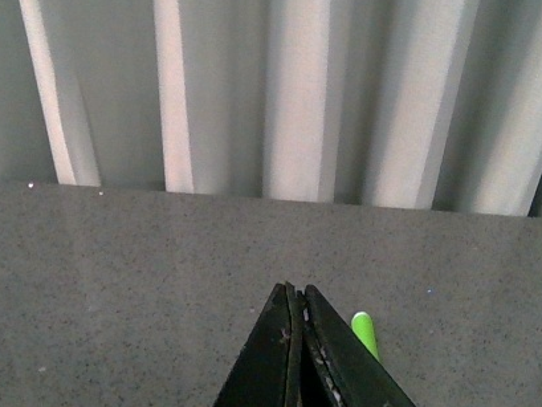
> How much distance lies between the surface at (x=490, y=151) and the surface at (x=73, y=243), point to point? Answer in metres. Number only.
0.424
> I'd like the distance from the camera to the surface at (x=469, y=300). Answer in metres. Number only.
0.458
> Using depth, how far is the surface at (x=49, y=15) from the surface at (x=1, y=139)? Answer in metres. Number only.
0.189
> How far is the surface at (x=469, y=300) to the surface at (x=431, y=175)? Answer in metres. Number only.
0.149
